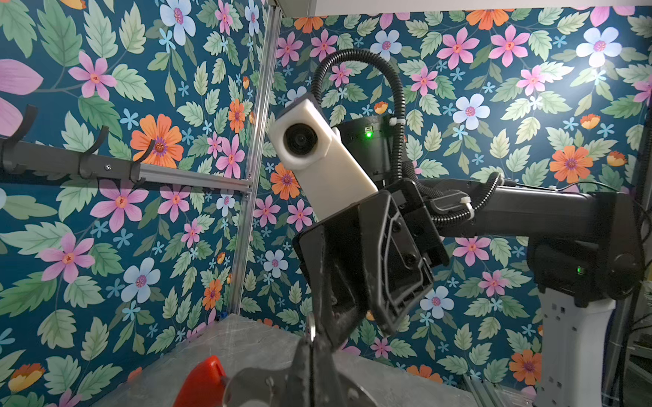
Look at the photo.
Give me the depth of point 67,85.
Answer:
From the viewpoint of this photo, point 67,85 is 13.4 inches away.
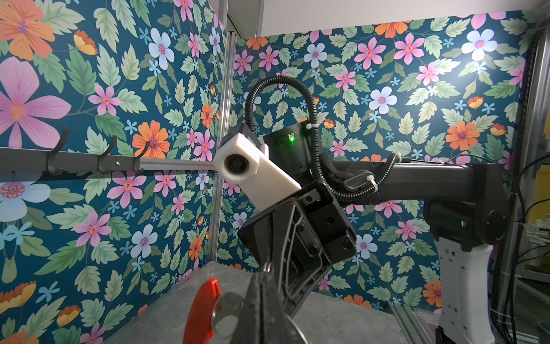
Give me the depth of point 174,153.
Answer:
From the viewpoint of this photo, point 174,153 is 24.3 inches away.
